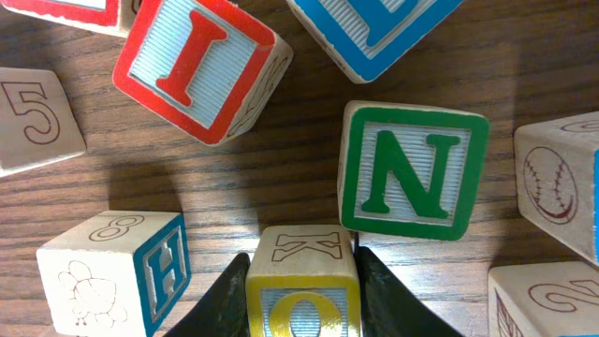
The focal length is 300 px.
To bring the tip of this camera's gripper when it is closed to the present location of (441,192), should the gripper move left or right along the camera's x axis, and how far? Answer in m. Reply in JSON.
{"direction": "right", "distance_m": 0.033}

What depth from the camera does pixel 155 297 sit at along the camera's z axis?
0.305ft

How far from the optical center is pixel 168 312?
10.0 centimetres

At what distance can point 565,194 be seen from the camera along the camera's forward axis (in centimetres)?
7.3

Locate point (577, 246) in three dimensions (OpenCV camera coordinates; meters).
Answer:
(0.068, 0.019, 0.073)

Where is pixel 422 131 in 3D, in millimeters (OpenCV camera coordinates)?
(27, -8, 65)

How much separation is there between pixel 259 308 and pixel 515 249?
86 millimetres

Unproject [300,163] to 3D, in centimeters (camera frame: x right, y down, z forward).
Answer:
(0.1, -0.1, 10.2)

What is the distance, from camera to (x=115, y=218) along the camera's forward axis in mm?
105

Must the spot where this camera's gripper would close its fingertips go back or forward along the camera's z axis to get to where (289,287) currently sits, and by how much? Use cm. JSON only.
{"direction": "back", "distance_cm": 1.7}

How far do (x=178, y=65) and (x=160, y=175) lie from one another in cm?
5.3

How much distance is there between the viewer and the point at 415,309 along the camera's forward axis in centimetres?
6.0

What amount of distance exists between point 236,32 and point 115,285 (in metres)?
0.076

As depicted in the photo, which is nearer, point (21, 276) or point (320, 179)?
point (320, 179)

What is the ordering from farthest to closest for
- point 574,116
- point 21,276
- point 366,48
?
point 21,276 > point 574,116 > point 366,48

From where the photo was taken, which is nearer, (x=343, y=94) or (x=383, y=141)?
(x=383, y=141)

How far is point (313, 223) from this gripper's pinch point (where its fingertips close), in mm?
20

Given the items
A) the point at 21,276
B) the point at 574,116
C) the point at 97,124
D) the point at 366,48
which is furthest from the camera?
the point at 21,276

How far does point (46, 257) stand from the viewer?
0.085 meters

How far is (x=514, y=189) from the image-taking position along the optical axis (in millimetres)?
96

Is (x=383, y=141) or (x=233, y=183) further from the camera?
(x=233, y=183)

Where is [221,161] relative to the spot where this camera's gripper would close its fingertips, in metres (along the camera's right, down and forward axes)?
(-0.026, -0.037, 0.010)

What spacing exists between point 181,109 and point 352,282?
60 mm

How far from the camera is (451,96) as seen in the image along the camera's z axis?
9.2cm

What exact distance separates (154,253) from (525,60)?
12.4 centimetres

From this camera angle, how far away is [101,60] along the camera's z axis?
10.1 cm

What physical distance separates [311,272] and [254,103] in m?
0.047
